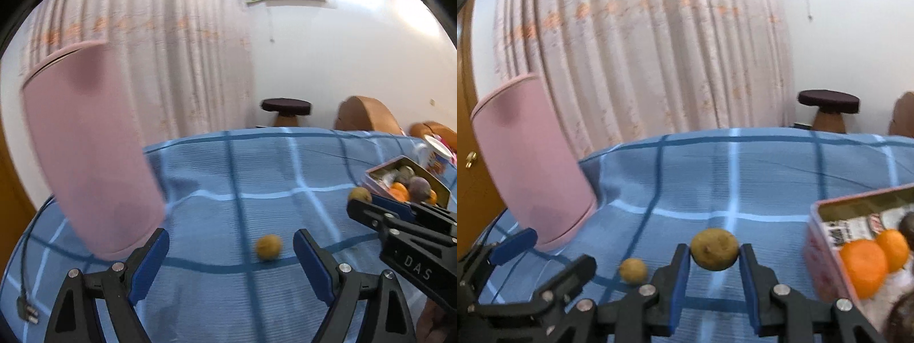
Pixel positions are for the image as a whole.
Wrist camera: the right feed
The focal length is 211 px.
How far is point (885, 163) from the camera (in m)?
0.199
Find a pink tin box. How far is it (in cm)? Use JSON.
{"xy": [817, 254], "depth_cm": 14.3}
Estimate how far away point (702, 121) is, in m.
1.303
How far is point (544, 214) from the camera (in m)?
0.209
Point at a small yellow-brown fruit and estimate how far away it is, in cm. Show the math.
Position in the image: (714, 249)
Endpoints: (714, 227), (714, 271)
Size in pixels = 271 - 227 = 44 px
Actual size ~ 2.6 cm
Distance from the camera = focal length * actual size / size in pixels = 211 * 2.6 / 44 = 12.5 cm
